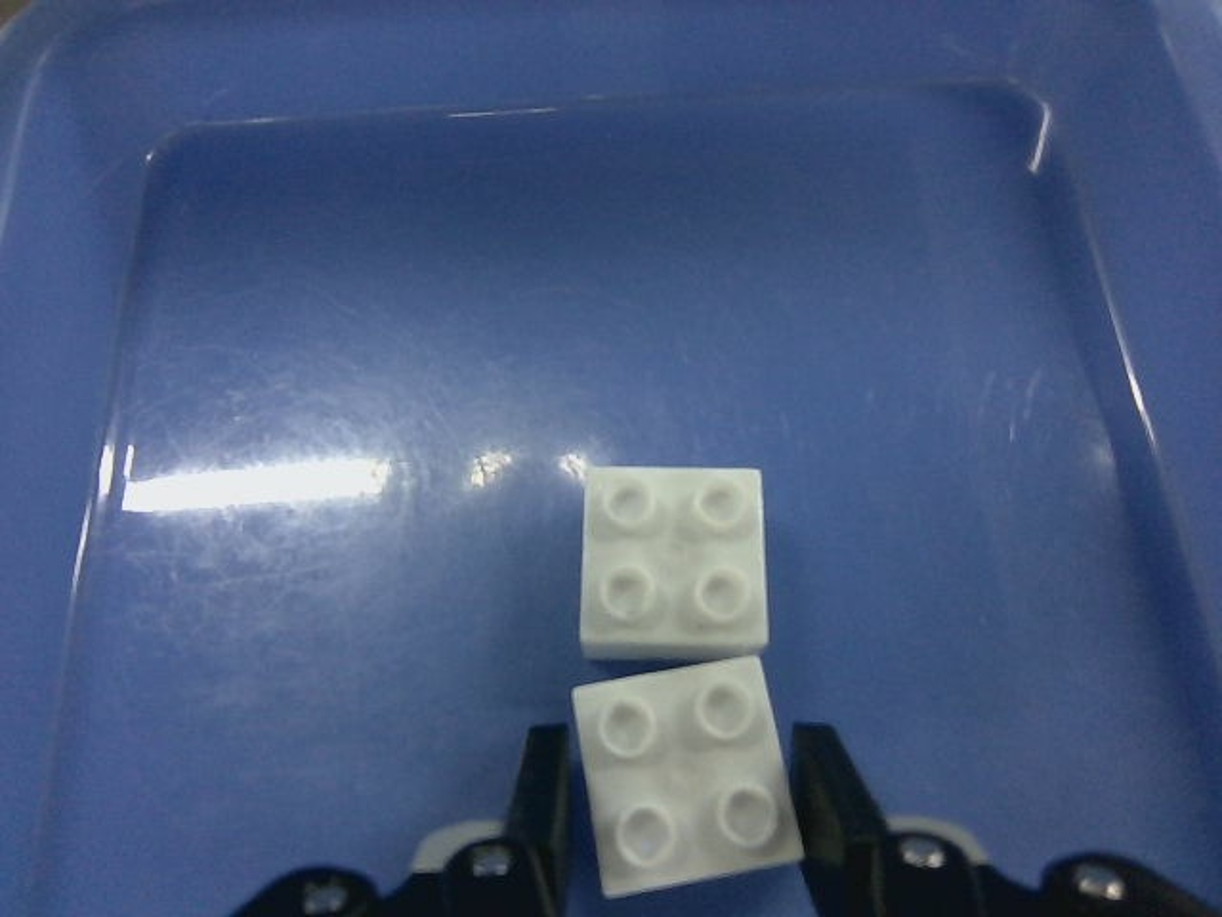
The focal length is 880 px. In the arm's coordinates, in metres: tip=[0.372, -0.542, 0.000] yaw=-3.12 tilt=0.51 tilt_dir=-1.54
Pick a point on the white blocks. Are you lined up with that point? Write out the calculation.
White blocks: at (676, 597)
Spot straight below the gripper: (682, 784)
Error right in the image ≈ -0.001 m
Error up in the image ≈ 0.028 m
Image right, in the arm's axes = (cos(yaw), sin(yaw)) = (cos(-3.12), sin(-3.12)) = (-1.000, -0.022)
Image up, in the arm's axes = (-sin(yaw), cos(yaw)) = (0.022, -1.000)
Move = error right × image right + error up × image up = -0.001 × (-1.000, -0.022) + 0.028 × (0.022, -1.000) = (0.002, -0.028) m
New position = tip + move = (0.372, -0.542) + (0.002, -0.028) = (0.374, -0.570) m
Length of the move = √(0.002² + (-0.028)²) = 0.028 m
Lined up (within 0.02 m)? 0.028 ≥ 0.02, so no
